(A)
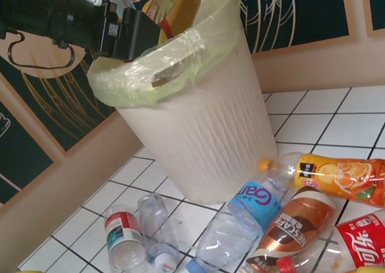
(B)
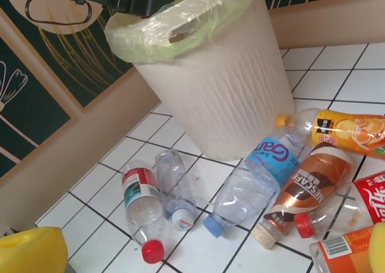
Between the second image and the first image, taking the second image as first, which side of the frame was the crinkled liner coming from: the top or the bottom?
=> The top.
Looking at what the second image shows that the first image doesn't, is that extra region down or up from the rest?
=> Down.
